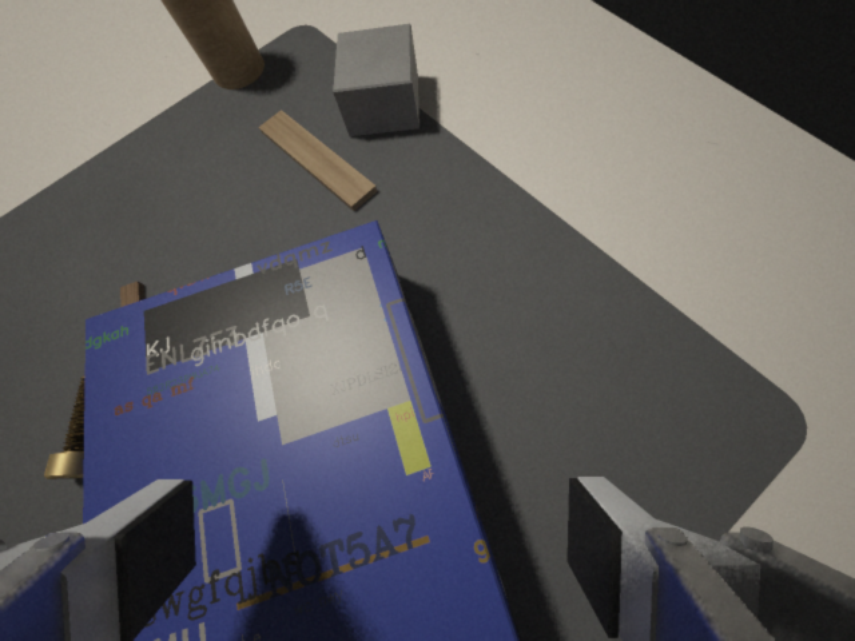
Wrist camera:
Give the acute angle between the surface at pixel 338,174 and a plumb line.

90 deg

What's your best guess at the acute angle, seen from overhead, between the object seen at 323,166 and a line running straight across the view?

45 deg

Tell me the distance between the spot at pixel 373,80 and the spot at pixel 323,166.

5.5 centimetres

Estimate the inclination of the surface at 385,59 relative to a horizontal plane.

0 deg

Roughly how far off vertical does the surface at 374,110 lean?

0 deg

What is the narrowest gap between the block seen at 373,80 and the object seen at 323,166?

1.6 centimetres

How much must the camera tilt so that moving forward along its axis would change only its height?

22 deg

